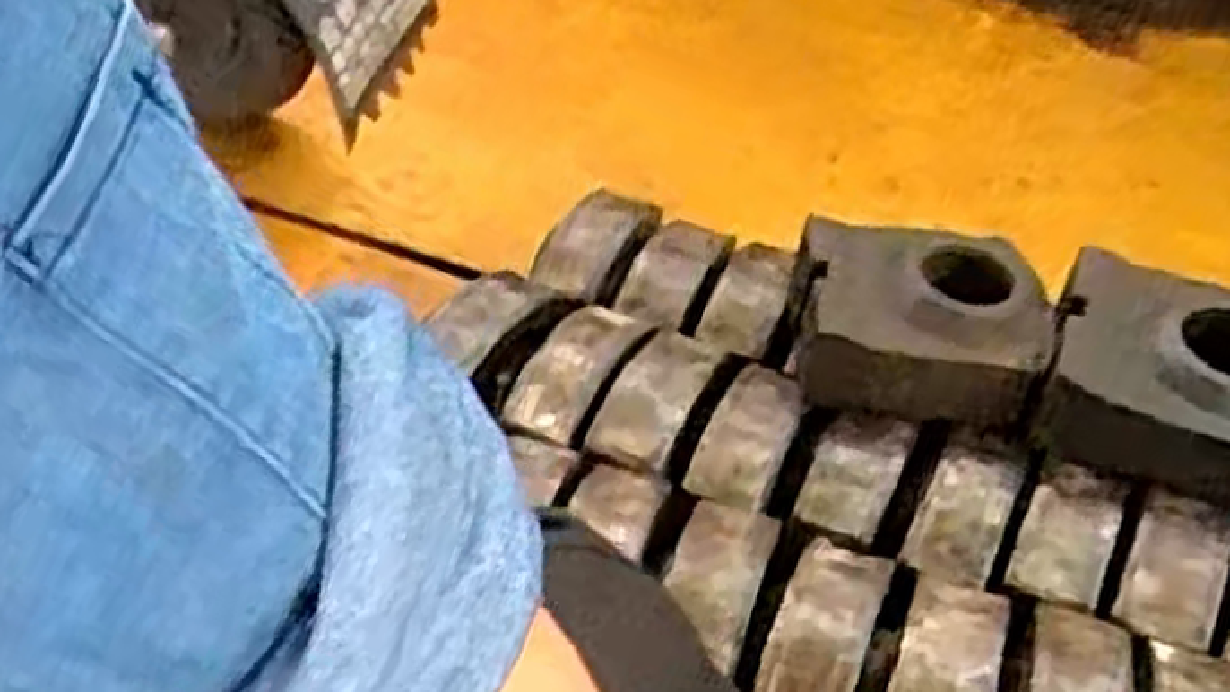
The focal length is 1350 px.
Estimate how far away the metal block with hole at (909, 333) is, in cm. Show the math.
Opposite edges: (799, 325), (1056, 325)
True size ≈ 19.7 cm
Size in pixels = 1056 − 799 = 257 px
Distance = focal length × true size / size in pixels = 1350 × 19.7 / 257 = 103.5 cm
